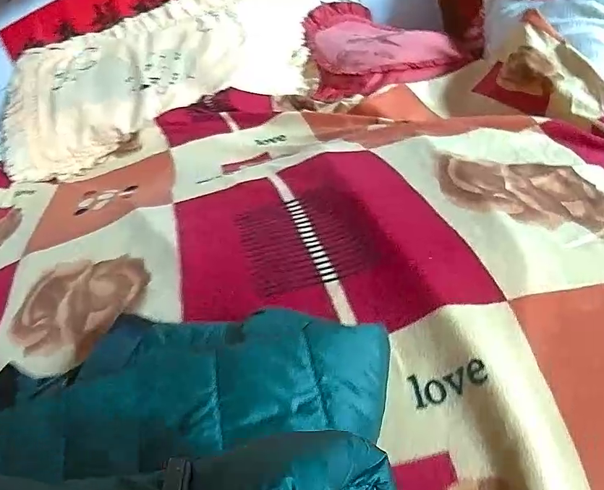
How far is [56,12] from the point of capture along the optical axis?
0.948 metres

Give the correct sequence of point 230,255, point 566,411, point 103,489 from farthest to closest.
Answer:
1. point 230,255
2. point 566,411
3. point 103,489

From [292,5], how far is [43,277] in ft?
2.855

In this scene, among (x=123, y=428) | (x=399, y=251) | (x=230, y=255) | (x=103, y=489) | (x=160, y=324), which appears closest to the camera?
(x=103, y=489)

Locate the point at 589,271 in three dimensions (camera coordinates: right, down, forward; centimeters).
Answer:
(25.6, 0.4, 33.9)

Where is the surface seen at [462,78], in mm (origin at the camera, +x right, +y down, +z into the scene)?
(301, -319, 752)

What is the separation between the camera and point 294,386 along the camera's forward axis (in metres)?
0.221

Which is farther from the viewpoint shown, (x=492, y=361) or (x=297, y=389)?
(x=492, y=361)

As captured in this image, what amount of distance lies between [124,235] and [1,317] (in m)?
0.192

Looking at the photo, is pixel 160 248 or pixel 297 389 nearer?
pixel 297 389

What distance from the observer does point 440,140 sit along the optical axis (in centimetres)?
54.4

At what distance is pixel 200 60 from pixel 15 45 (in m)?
0.549

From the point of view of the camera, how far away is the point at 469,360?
0.280m

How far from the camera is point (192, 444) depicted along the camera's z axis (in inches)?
7.89

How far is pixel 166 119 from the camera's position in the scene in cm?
90.3

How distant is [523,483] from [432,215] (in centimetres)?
26.5

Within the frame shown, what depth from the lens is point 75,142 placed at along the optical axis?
0.901m

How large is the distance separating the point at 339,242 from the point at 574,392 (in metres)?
0.250

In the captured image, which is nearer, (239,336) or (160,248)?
(239,336)

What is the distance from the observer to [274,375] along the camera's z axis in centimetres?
22.7

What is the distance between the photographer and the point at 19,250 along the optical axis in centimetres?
60.7

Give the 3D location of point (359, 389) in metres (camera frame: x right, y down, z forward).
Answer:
(0.032, 0.075, 0.226)

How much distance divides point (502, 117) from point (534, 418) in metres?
0.463
